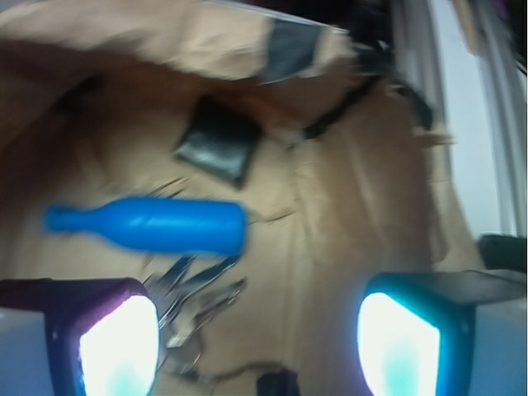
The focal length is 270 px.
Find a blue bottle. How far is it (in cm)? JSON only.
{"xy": [147, 224], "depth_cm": 15.0}
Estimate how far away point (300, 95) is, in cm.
15.3
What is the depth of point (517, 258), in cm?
20.2
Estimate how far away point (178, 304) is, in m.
0.164
